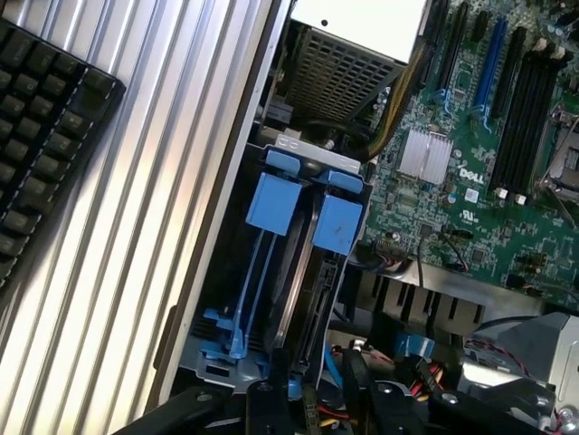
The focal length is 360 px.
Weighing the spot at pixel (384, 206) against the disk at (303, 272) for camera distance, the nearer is the disk at (303, 272).
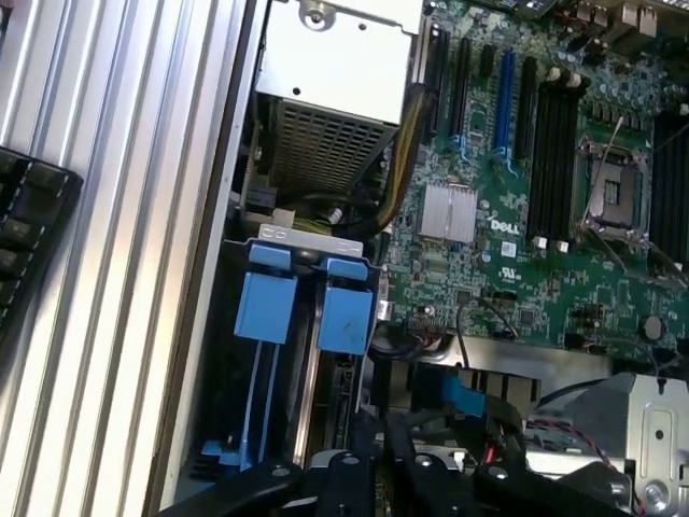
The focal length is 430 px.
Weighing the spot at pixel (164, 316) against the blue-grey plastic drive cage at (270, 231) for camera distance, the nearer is the blue-grey plastic drive cage at (270, 231).
